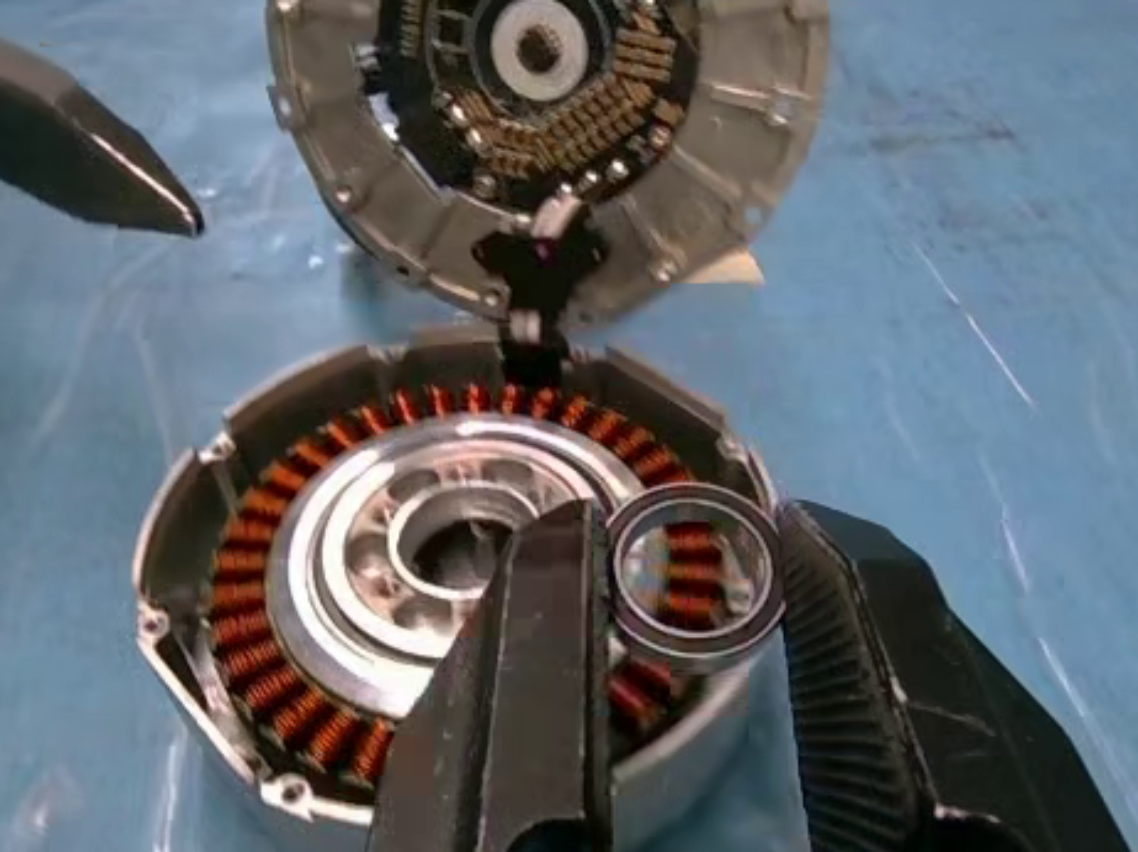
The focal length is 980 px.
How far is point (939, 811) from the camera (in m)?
0.06
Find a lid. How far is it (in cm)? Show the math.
Pixel: (550, 70)
Endpoints: (272, 88), (821, 88)
Span in the image = 821 - 272 = 549 px
Physical span ≈ 9.5 cm
Distance from the camera = focal length × physical span / span in the image = 980 × 9.5 / 549 = 17.0 cm
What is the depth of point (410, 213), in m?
0.18
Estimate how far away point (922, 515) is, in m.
0.20
